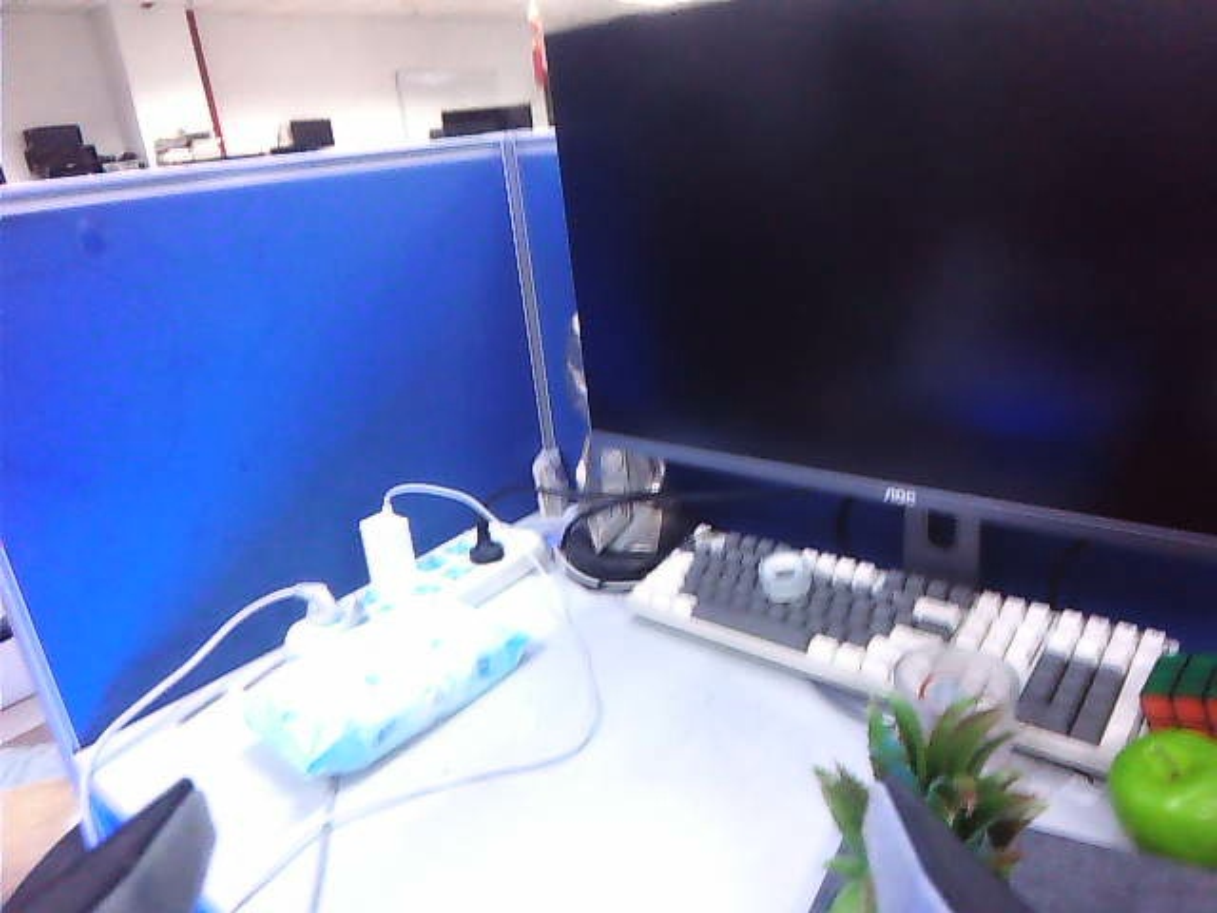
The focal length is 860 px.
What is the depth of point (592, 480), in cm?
92.9
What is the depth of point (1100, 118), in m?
0.497
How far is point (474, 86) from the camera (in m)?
5.521
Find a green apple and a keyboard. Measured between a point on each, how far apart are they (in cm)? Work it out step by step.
Green apple: pixel (1164, 778), depth ≈ 51.8 cm
Keyboard: pixel (1079, 664), depth ≈ 64.9 cm
Difference across the image ≈ 4.1 cm
Depth difference = 64.9 - 51.8 = 13.1 cm
Total distance = √(difference across the image² + depth difference²) = √(4.1² + 13.1²) = 13.7 cm
